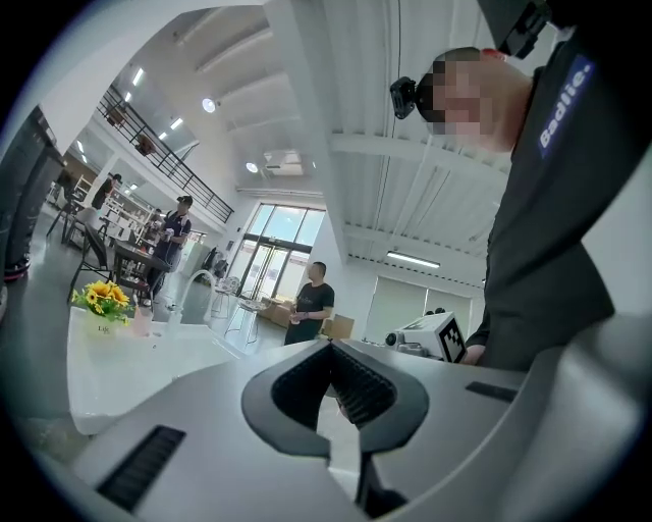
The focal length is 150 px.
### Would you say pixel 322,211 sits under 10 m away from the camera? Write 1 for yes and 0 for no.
1

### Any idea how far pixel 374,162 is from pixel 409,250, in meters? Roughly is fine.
2.3

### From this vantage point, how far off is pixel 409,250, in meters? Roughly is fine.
3.3

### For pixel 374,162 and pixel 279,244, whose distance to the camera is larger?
pixel 279,244

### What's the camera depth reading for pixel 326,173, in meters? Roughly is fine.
1.7

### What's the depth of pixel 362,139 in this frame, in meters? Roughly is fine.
1.4

